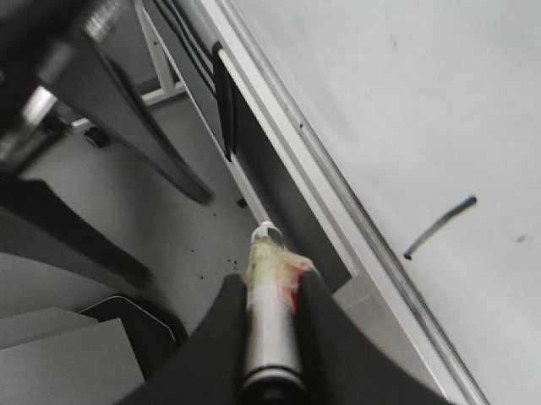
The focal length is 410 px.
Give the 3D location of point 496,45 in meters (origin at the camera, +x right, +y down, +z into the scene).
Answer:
(0.074, -0.050, 0.139)

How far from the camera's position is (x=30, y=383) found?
0.584 m

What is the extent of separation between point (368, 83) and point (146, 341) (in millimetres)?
887

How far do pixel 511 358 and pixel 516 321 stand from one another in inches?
1.17

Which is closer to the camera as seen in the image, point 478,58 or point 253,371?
point 253,371

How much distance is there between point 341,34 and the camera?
22.0 centimetres

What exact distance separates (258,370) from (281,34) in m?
0.259

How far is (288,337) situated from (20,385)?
63.9cm

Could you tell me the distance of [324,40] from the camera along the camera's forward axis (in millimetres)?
241

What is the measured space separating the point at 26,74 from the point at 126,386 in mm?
719

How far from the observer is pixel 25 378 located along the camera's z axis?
0.584 metres

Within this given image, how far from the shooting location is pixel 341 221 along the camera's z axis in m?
0.339

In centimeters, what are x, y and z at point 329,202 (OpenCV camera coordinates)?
(4.6, 0.8, 34.5)

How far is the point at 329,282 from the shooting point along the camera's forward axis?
0.495 m

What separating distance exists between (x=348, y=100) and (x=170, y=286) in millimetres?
992

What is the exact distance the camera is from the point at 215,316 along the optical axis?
0.287ft

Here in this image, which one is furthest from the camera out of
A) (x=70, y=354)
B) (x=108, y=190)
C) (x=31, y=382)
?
(x=108, y=190)

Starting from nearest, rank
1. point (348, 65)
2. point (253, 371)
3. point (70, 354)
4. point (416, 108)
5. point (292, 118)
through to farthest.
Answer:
point (253, 371)
point (416, 108)
point (348, 65)
point (292, 118)
point (70, 354)

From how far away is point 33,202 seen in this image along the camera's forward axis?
5.84 inches

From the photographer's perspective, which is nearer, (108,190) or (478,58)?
(478,58)

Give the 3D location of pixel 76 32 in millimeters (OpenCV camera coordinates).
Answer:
(-67, -55, 141)

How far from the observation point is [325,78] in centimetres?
26.0

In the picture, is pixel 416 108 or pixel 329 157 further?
pixel 329 157
